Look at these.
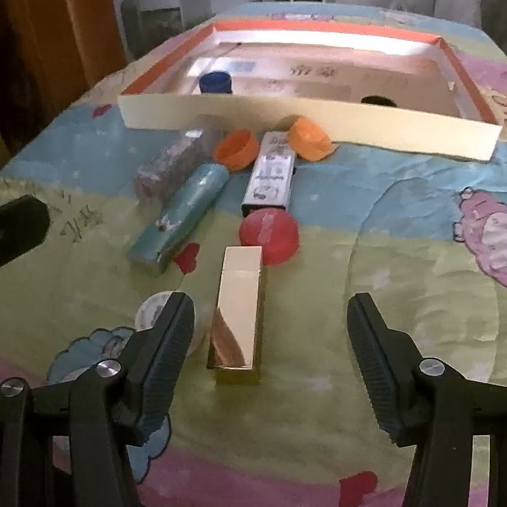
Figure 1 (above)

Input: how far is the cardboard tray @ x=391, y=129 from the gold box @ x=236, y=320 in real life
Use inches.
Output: 6.6 inches
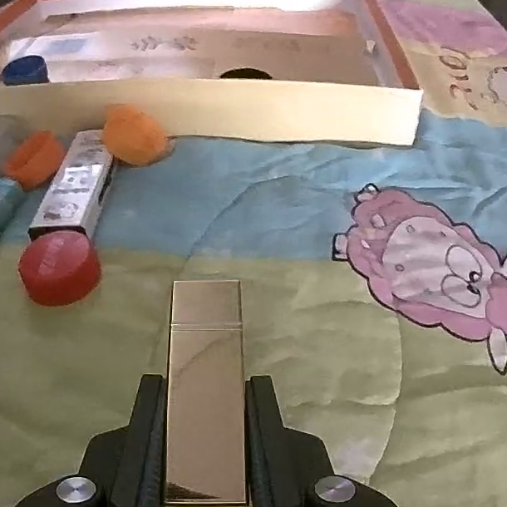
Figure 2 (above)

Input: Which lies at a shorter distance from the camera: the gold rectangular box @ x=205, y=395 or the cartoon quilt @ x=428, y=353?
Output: The gold rectangular box
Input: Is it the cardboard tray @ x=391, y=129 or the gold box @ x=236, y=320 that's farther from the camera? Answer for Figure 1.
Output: The cardboard tray
